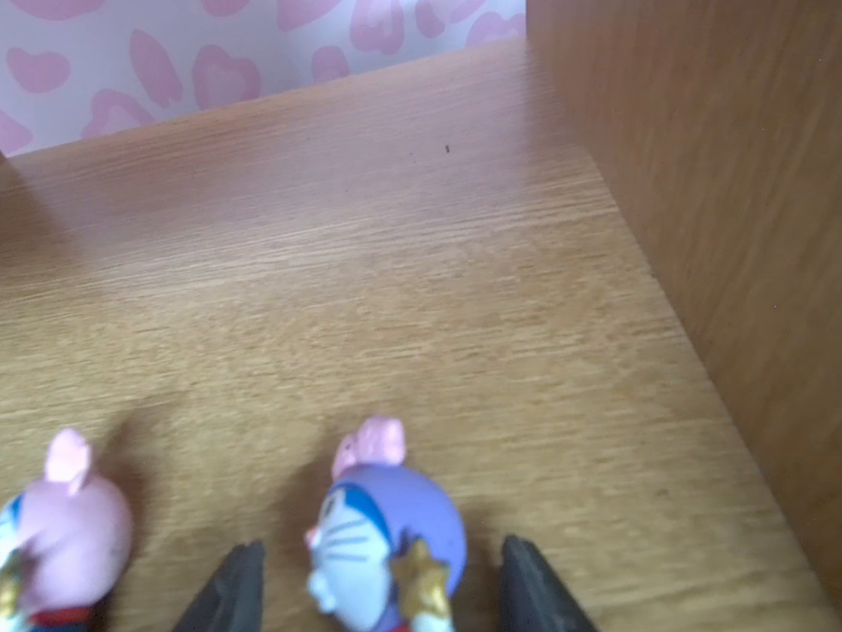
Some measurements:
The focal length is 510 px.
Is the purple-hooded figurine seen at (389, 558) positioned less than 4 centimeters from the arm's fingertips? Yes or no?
yes
